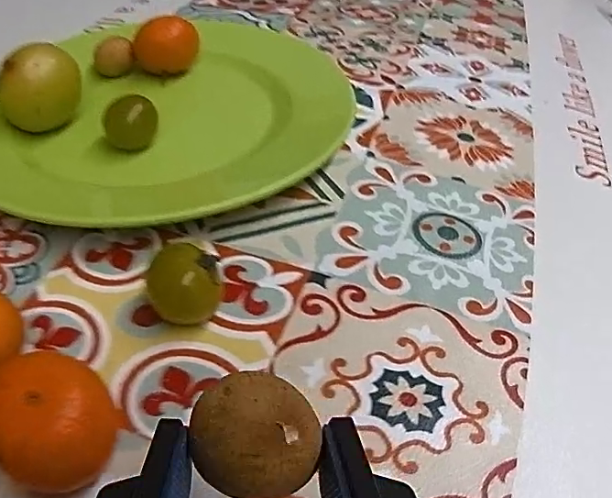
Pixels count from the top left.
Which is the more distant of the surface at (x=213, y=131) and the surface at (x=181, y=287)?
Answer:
The surface at (x=213, y=131) is further.
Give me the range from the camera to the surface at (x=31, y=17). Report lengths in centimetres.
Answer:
The camera is 44.6 cm from the surface at (x=31, y=17).
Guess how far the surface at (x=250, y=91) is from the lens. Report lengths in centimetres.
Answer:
Somewhere near 32.3 cm.
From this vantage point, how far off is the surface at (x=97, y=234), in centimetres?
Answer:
Depth: 23.5 cm.
